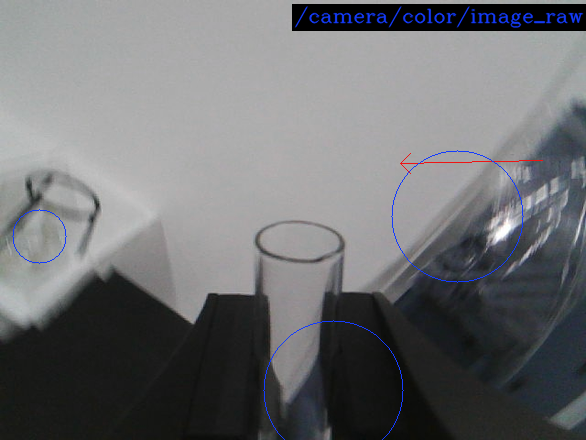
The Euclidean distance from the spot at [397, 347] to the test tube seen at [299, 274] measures 32 mm.
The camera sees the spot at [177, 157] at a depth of 618 mm.
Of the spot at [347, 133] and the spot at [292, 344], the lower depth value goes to the spot at [292, 344].
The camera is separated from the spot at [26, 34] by 587 mm.
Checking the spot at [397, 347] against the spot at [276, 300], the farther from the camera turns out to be the spot at [276, 300].
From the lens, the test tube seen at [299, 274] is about 110 mm away.
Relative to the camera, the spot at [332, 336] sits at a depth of 98 mm.
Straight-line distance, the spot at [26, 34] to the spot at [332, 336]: 650 mm.
